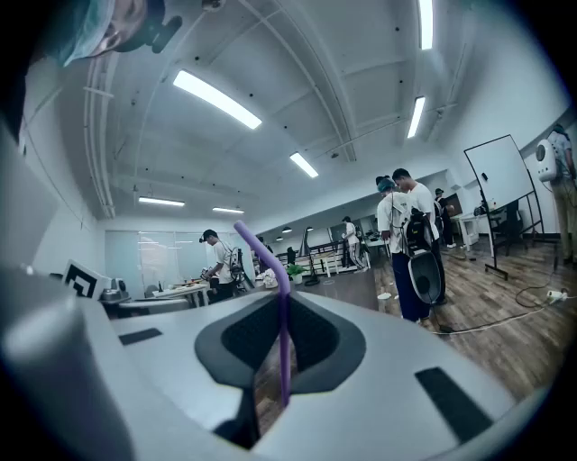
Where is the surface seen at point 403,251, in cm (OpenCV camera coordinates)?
(99.5, 20.4, 97.2)

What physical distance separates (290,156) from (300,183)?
7.814ft

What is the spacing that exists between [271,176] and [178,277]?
442.5cm

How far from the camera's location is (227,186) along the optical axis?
444.6 cm

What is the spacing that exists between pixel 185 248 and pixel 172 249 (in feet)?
1.382

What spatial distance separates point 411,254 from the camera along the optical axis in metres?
0.941

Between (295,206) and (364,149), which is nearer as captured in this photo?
(364,149)

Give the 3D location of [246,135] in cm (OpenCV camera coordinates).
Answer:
(-93.4, -205.1, 259.6)

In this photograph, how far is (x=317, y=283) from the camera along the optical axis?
44.88 inches

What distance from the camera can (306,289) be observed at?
1046mm

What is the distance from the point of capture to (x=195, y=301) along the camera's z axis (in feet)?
7.843

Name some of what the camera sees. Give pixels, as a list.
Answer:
- thin purple bendy plastic straw (285, 348)

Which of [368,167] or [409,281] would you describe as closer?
[409,281]

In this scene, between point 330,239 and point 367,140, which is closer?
point 367,140

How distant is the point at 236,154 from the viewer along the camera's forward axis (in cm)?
310.8

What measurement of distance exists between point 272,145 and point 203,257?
4.229m

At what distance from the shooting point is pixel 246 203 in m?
5.974

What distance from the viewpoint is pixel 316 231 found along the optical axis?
5701 mm
